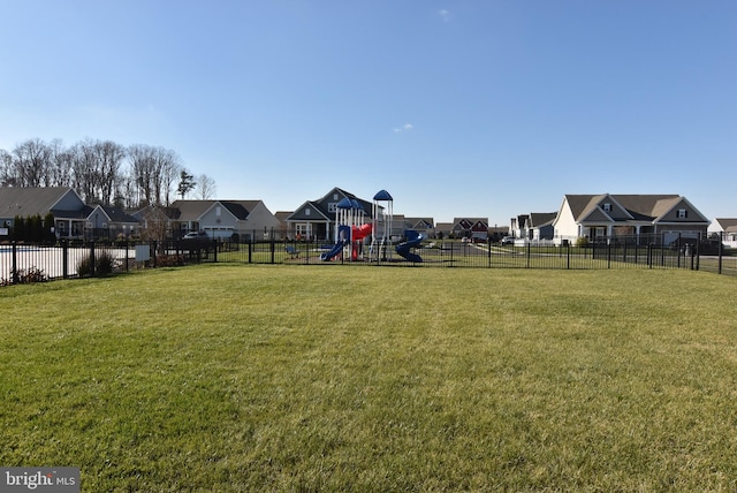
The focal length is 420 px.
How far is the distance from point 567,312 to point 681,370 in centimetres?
352

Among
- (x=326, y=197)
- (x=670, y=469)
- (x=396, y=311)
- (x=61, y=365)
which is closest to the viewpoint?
(x=670, y=469)

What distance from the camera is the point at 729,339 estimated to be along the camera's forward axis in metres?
6.23

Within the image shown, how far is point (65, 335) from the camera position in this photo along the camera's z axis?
5.96 m

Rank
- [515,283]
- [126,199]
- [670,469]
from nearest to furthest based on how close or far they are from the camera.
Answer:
[670,469] < [515,283] < [126,199]

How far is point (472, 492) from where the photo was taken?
2551mm

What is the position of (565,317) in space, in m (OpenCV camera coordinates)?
(3.64, 1.31, 7.83)

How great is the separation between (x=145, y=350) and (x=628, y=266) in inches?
834

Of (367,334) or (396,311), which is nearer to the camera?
(367,334)

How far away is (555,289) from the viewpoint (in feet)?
38.7

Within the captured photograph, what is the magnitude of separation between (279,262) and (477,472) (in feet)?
64.7

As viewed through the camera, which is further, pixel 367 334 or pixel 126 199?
pixel 126 199

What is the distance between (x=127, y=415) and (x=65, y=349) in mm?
2551

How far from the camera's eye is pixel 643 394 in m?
4.07

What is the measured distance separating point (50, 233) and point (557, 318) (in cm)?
4660

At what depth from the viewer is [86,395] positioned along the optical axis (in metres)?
3.81

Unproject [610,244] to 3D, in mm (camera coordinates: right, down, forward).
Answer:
(12406, -88, 21750)

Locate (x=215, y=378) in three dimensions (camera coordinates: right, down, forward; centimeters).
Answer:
(-156, 135, 434)

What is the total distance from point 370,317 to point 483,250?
1134 inches

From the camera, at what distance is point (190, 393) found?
12.9 feet

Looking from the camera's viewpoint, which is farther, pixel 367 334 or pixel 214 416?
pixel 367 334

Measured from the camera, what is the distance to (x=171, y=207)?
55719mm

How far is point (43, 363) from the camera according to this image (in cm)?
469
